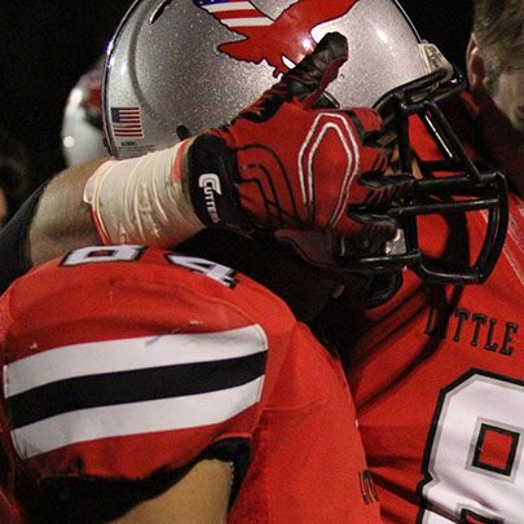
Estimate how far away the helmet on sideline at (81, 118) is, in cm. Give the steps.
Edges: (98, 60), (101, 159)
Real size ≈ 17.0 cm
Apparent size = √((101 - 98)² + (159 - 60)²) = 99 px
Focal length ≈ 2880 px
Depth = focal length · real size / apparent size = 2880 · 17.0 / 99 = 494.5 cm
